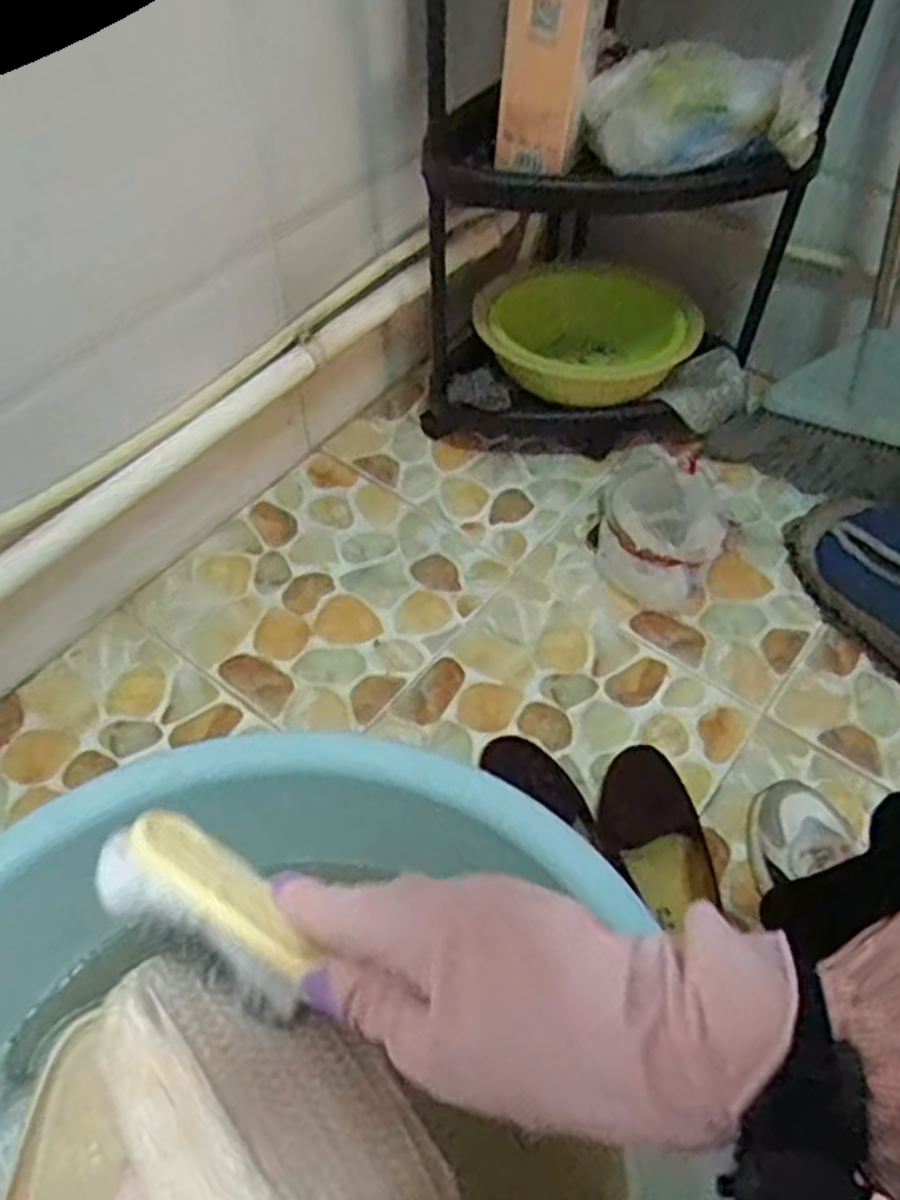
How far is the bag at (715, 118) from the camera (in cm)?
76.5
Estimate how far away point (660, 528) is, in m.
0.98
